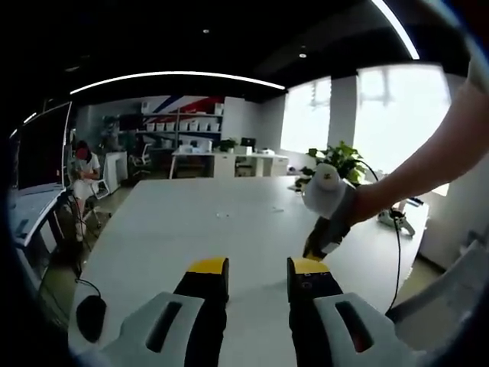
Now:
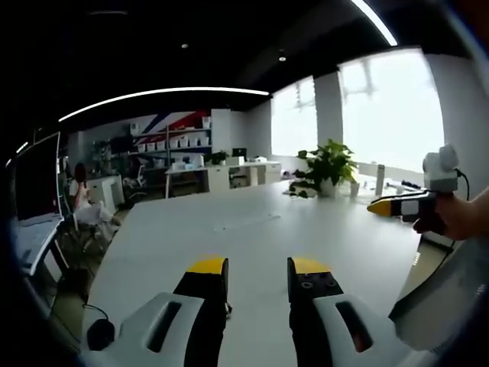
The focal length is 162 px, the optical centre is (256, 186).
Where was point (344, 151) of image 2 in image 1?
[354, 155]
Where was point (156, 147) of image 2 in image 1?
[165, 128]
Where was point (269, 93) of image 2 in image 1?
[285, 88]
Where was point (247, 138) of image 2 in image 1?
[257, 129]
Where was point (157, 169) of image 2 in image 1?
[163, 149]
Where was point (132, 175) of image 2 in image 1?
[138, 153]
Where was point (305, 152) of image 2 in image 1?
[315, 150]
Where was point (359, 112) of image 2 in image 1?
[372, 119]
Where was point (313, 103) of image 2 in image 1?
[328, 103]
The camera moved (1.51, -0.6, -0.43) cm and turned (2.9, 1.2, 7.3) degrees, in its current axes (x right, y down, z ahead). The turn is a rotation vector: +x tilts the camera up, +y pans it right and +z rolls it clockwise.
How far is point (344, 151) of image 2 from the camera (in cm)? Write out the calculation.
Match in image 1: (354, 155)
Lens distortion: too large to triangulate
Estimated depth ≈ 97.7 cm
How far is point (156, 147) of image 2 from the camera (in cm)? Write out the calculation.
Match in image 1: (165, 128)
Lens distortion: too large to triangulate
Estimated depth ≈ 501.4 cm
